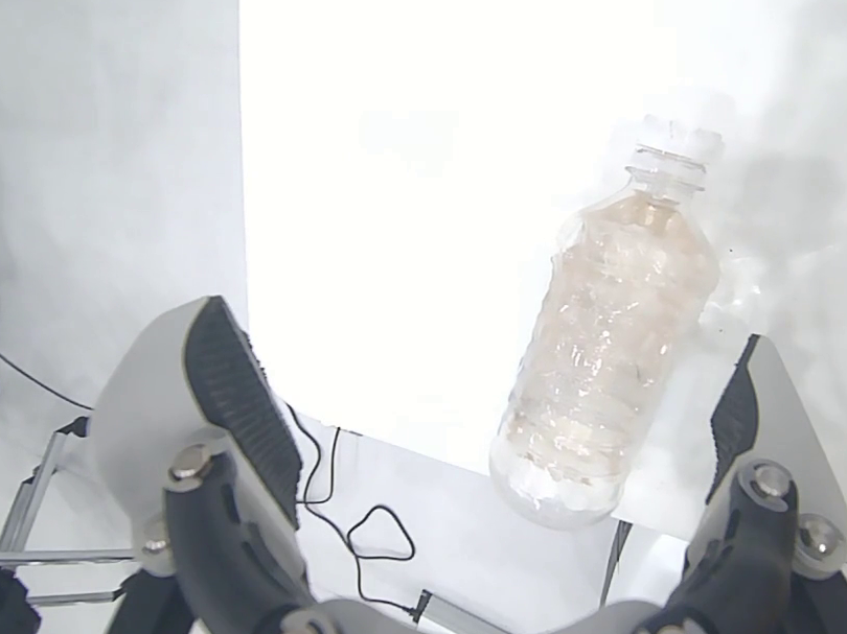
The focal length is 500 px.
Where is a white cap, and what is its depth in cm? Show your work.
Location: (669, 137)
Edge pixels: (639, 129), (722, 151)
Span in pixels = sqrt((722 - 639)^2 + (151 - 129)^2) = 86 px
Real span ≈ 3.7 cm
Depth = focal length * real span / span in pixels = 500 * 3.7 / 86 = 21.5 cm
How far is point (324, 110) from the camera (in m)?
0.263
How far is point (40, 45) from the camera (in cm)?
109.0
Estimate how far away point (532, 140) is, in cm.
23.6
